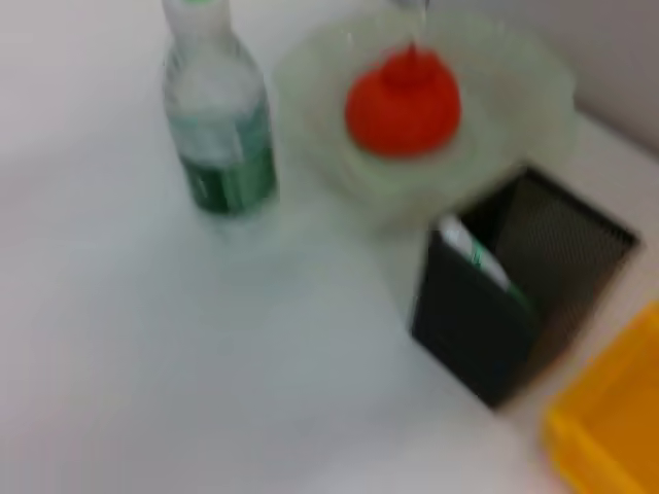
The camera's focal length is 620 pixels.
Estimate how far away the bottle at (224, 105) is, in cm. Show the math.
Physical span ≈ 5.8 cm
Edges: (165, 111), (267, 101)
Span in pixels = sqrt((267 - 165)^2 + (111 - 101)^2) = 102 px
Distance from the camera = focal length * physical span / span in pixels = 620 * 5.8 / 102 = 35.3 cm
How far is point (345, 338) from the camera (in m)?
0.397
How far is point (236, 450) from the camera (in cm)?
35.2
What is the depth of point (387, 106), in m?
0.457
